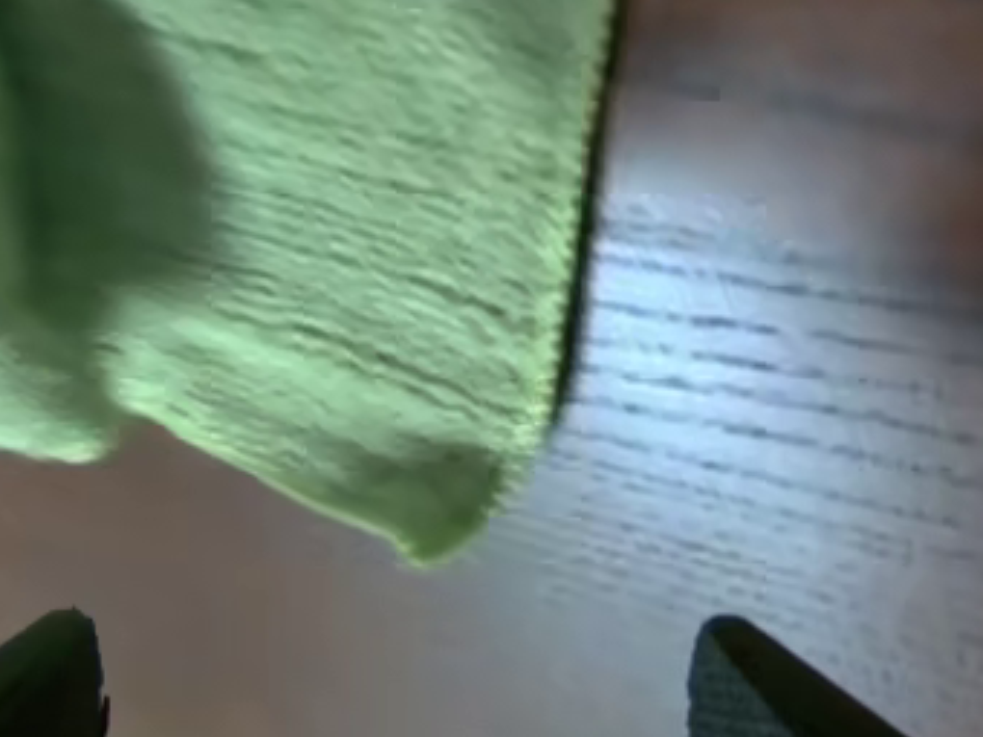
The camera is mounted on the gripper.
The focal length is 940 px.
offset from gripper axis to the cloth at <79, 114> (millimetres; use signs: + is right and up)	[-50, 41]
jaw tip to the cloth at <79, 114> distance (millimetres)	104
